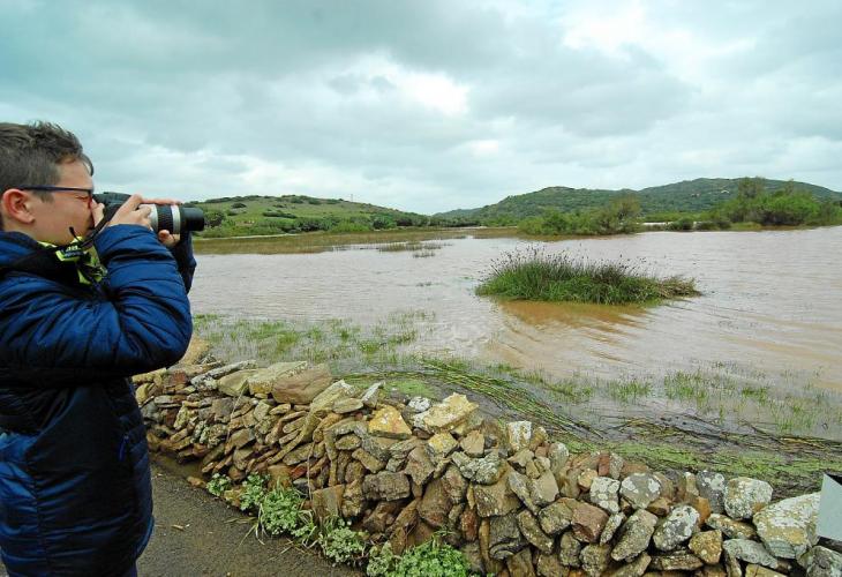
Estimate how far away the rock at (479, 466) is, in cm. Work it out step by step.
Endpoints: (452, 462), (505, 462)
Actual size: about 34.9 cm
Apparent size = 505 - 452 = 53 px
Focal length: about 470 px
Distance from the camera = focal length * actual size / apparent size = 470 * 34.9 / 53 = 309.5 cm
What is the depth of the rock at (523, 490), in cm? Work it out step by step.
Endpoints: (515, 471), (534, 513)
Actual size: about 28.7 cm
Apparent size = sqrt((534 - 515)^2 + (513 - 471)^2) = 46 px
Distance from the camera = focal length * actual size / apparent size = 470 * 28.7 / 46 = 293.2 cm
